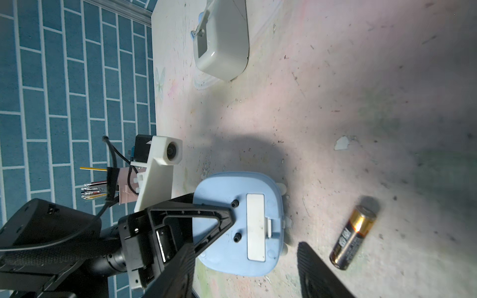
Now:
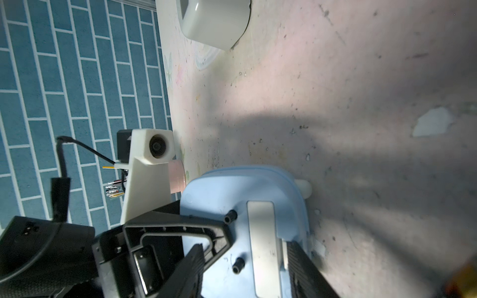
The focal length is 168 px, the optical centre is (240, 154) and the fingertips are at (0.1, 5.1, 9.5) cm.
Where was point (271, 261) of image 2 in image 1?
[260, 233]
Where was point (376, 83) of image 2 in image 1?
[319, 121]
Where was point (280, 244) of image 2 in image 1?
[266, 221]
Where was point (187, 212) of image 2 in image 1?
[199, 201]
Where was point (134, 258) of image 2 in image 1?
[156, 234]
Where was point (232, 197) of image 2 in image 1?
[236, 191]
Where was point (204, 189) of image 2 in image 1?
[214, 184]
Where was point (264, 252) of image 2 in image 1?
[256, 227]
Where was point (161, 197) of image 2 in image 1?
[165, 191]
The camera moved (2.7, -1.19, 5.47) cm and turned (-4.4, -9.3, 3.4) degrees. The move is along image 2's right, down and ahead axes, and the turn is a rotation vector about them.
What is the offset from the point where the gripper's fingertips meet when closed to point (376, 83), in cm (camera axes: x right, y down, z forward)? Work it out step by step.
In image 1: (319, 121)
Lens distortion: small
Corrected for the turn = (319, 121) rotated by (4.4, 9.3, -3.4) degrees = (355, 97)
Shift in x = 355 - 376 = -21 px
Pixels from centre = 355 - 240 = 115 px
Depth = (focal length * move right - pixels from centre * move ahead) / shift = (168 * 2.7 - 115 * 5.47) / (-21) = (453.6 - 629.05) / (-21) = -175.45 / (-21) = 8.4 cm
Right of the camera: about 6.8 cm
Down from the camera: about -3.3 cm
Offset = (right, down, depth) - fingertips = (6.8, -3.3, 8.4) - (0.1, 5.1, 9.5) = (6.7, -8.4, -1.1) cm
Between the fingers? no
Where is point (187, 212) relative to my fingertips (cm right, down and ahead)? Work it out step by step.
In image 1: (199, 201)
Lens distortion: small
Corrected for the turn = (199, 201) rotated by (4.4, 9.3, -3.4) degrees = (230, 188)
Shift in x = 230 - 187 = 43 px
Pixels from centre = 230 - 240 = -10 px
Depth = (focal length * move right - pixels from centre * move ahead) / shift = (168 * 2.7 - (-10) * 5.47) / 43 = (453.6 - (-54.7)) / 43 = 508.3 / 43 = 11.8 cm
Right of the camera: about -3.7 cm
Down from the camera: about 3.8 cm
Offset = (right, down, depth) - fingertips = (-3.7, 3.8, 11.8) - (0.1, 5.1, 9.5) = (-3.8, -1.3, 2.3) cm
Between the fingers? no
